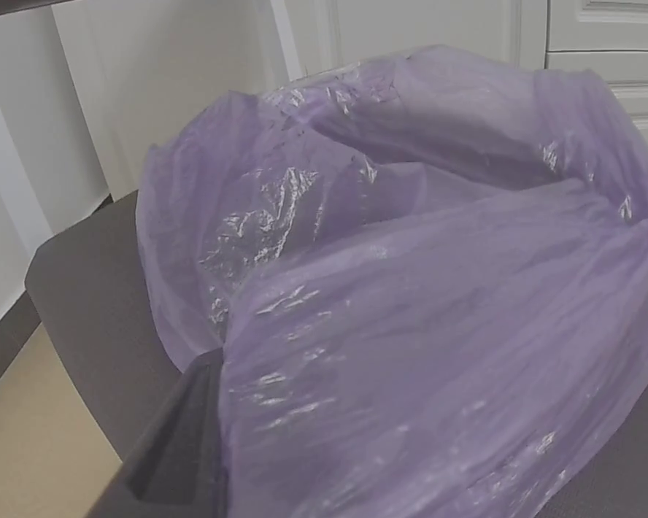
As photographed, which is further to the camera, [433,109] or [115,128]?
[115,128]

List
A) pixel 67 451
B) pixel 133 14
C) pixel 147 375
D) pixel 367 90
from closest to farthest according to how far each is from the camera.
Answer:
1. pixel 147 375
2. pixel 367 90
3. pixel 133 14
4. pixel 67 451

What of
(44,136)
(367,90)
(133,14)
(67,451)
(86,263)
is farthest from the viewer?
(44,136)

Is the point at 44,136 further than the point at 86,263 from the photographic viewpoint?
Yes

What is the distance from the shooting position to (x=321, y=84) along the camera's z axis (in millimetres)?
241

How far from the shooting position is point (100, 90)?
52.8 cm

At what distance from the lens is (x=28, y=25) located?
44.6cm

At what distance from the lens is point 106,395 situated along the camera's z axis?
15.1cm

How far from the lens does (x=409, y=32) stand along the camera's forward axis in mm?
489

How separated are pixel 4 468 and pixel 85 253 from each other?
1.861ft

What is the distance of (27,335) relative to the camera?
26.41 inches

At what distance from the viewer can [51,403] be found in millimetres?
573

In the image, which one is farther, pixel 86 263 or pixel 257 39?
pixel 257 39

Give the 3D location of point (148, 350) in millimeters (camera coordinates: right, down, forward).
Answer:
(-78, 45, 165)

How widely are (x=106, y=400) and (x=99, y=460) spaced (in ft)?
1.67

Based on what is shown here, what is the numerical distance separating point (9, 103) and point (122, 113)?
0.701 ft

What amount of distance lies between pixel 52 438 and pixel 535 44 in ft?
3.27

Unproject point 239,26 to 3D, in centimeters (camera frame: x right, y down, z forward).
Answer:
(-11.3, -33.7, 47.4)

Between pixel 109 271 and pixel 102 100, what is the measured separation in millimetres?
505

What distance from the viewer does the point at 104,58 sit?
1.610 ft

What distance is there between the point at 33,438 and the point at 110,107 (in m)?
0.61

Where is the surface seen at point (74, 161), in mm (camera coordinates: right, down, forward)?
(-538, -194, 682)

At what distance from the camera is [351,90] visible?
24.4 cm
